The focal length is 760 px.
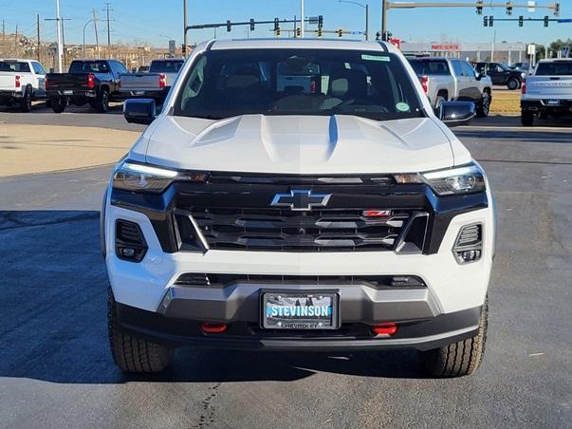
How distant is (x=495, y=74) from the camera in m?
54.3

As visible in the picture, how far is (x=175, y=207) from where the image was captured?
3554 mm

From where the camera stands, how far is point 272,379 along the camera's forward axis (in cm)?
429

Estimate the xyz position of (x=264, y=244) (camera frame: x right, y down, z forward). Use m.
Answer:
(-0.10, 0.14, 3.56)

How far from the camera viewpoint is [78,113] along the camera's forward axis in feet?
95.1

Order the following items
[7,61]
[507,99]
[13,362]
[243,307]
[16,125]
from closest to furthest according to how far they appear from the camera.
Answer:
[243,307] < [13,362] < [16,125] < [7,61] < [507,99]

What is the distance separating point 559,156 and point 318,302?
12668mm

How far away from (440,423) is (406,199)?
3.72ft

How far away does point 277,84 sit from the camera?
523 cm

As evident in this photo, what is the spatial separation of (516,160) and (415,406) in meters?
11.1

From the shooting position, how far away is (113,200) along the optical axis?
3723 millimetres

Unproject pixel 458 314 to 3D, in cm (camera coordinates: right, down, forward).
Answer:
(83, 48, 366)

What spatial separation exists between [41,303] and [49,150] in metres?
11.1

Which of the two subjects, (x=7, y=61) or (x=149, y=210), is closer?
(x=149, y=210)

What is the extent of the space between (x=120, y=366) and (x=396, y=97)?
98.7 inches

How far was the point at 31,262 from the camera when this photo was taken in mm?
6794

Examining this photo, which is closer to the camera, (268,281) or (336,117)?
(268,281)

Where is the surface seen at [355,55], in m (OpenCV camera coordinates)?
(0.50, -1.14, 5.47)

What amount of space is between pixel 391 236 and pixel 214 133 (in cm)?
119

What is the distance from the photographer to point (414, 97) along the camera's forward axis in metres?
5.10

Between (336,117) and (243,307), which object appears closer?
(243,307)

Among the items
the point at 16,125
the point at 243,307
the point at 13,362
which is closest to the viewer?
the point at 243,307

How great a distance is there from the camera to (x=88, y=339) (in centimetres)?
487
